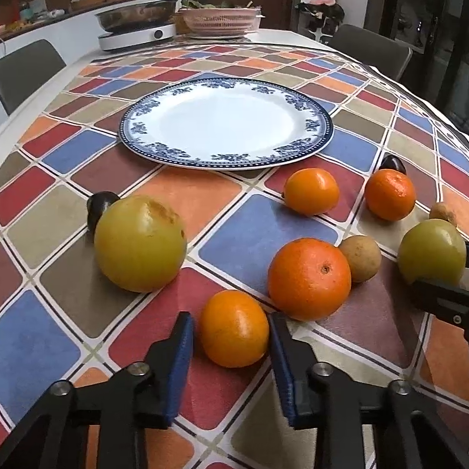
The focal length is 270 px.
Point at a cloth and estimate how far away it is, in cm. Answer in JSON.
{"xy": [29, 348], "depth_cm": 11.6}
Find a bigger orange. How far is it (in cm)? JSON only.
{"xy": [309, 278], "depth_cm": 11.2}
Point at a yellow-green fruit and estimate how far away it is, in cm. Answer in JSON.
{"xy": [140, 244], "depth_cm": 11.3}
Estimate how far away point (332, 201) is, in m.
0.163
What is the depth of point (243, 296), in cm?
11.7
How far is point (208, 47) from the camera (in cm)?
52.6
